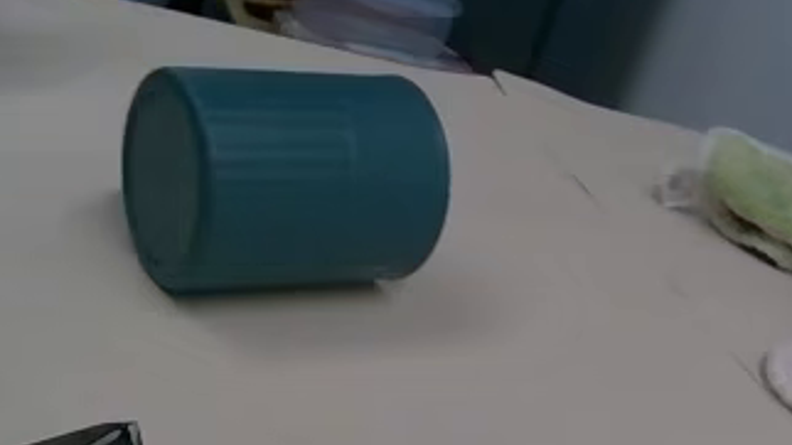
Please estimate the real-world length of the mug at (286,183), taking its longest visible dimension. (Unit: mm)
119 mm

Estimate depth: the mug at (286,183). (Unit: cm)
31.8 cm

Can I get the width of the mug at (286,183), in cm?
7.5 cm

